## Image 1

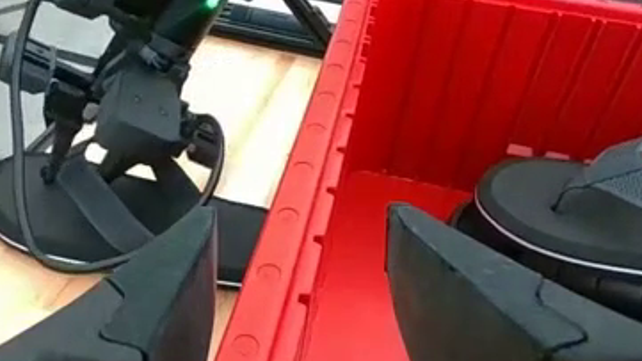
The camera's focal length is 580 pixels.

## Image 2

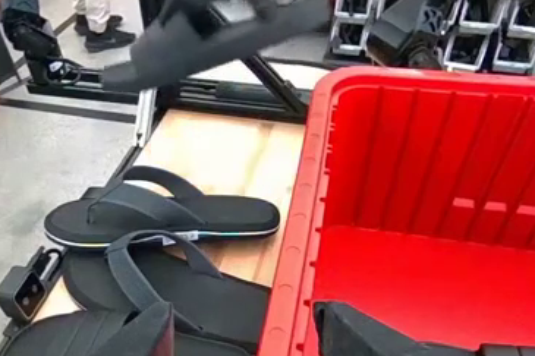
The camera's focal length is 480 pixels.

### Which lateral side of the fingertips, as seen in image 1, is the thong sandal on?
right

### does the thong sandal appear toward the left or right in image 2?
left

